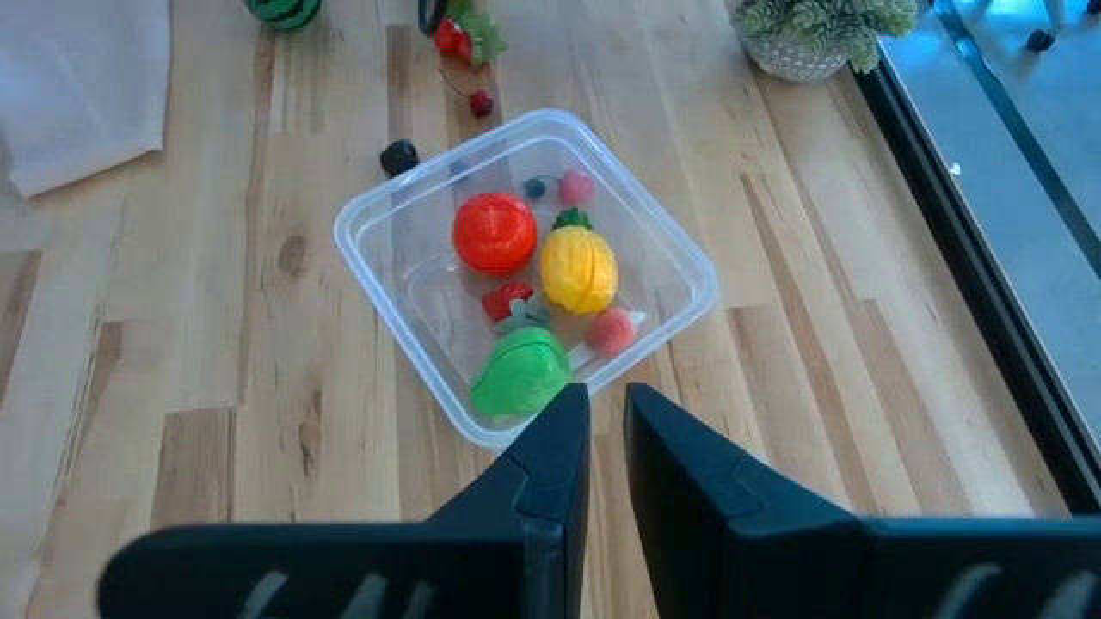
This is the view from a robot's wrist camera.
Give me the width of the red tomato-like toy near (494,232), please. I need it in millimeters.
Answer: 52mm
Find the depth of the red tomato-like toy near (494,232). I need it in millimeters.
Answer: 342mm
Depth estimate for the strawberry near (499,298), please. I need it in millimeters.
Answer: 357mm
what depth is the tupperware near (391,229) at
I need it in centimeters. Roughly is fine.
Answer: 39cm
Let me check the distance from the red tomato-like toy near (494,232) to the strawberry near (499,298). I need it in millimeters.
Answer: 43mm
